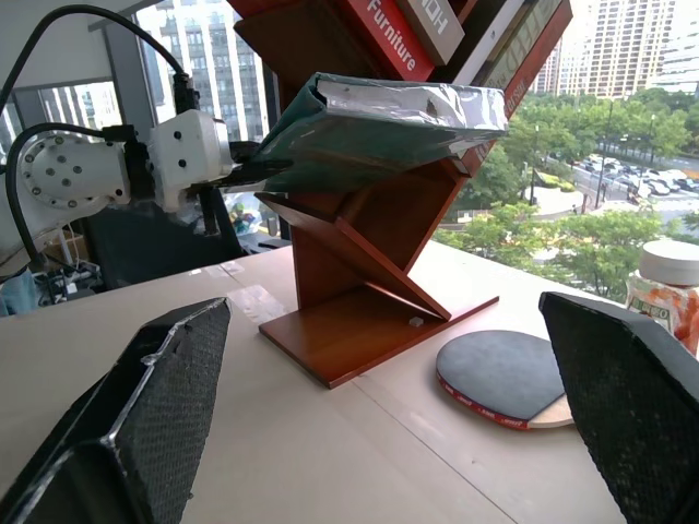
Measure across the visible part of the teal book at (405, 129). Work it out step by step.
Physical size ≈ 16.4 cm
Endpoints: (269, 133), (507, 127)
Apparent size = √((507 - 269)² + (133 - 127)²) = 238 px
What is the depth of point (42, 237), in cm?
31.4
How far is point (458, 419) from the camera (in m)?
0.379
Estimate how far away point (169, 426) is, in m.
0.069
